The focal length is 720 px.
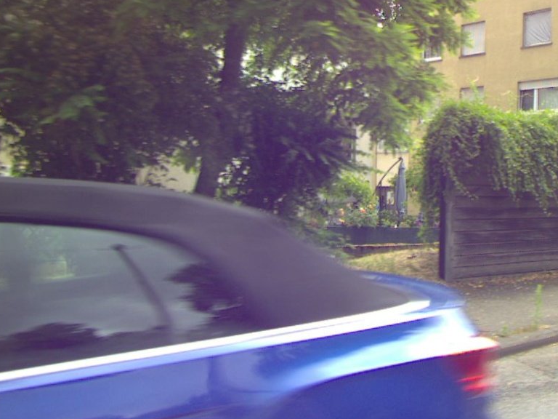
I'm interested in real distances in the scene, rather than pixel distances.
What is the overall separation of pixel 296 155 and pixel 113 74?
2646mm

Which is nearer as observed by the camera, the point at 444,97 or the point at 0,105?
the point at 0,105

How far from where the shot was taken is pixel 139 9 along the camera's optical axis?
225 inches

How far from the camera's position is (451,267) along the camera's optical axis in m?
2.34

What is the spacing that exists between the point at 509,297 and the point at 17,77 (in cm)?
586

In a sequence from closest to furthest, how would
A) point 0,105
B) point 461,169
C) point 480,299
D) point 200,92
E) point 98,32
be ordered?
point 480,299, point 98,32, point 0,105, point 200,92, point 461,169

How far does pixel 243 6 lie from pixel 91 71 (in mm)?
1488

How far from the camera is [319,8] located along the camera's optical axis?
535cm

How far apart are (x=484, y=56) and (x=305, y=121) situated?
68.1ft

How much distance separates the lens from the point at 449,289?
2275 mm

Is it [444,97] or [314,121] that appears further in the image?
[444,97]

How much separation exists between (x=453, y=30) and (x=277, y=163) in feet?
9.16

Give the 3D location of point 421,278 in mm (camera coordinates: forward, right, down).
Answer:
(2240, 451, 212)

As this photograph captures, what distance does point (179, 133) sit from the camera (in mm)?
7449

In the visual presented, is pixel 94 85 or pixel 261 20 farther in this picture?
pixel 94 85

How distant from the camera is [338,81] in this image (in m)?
10.6

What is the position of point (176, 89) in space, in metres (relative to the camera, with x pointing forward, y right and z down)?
(6.93, -0.96, -1.10)

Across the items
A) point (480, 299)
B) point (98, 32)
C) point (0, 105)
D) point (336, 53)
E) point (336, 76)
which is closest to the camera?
point (480, 299)

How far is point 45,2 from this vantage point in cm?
673

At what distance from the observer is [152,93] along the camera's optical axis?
20.8 ft

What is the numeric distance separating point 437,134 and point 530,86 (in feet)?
60.1

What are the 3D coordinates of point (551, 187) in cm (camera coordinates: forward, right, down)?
(1175, 461, -36)

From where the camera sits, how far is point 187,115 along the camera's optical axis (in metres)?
7.07
